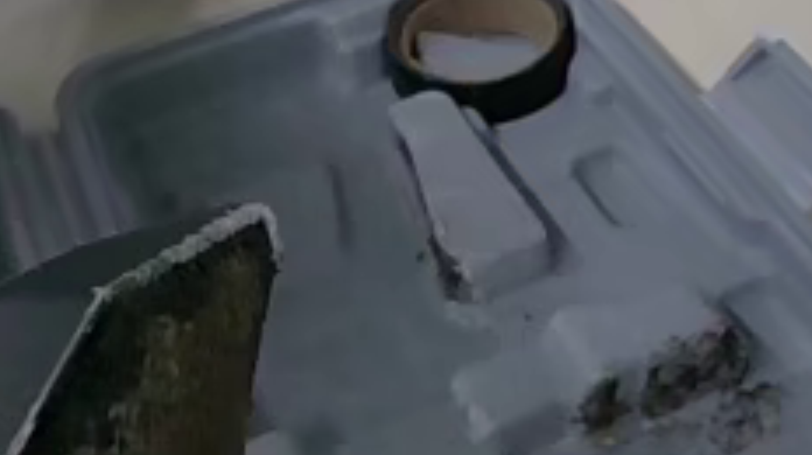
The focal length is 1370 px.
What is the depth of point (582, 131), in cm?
29.2
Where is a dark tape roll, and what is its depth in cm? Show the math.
Pixel: (523, 8)
Endpoints: (386, 50), (572, 50)
Span in pixels = 572 - 386 = 186 px
Actual span ≈ 4.2 cm
Depth = focal length × actual span / span in pixels = 1370 × 4.2 / 186 = 30.9 cm
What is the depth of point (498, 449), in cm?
23.3
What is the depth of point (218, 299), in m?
0.091
